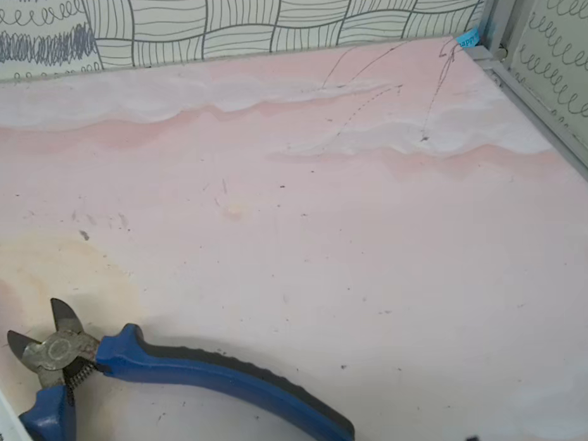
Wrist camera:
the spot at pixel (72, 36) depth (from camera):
39.5 centimetres
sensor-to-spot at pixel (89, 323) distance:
20.6 centimetres
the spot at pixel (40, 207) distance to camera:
26.0 centimetres
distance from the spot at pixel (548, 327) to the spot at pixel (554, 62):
25.4 centimetres
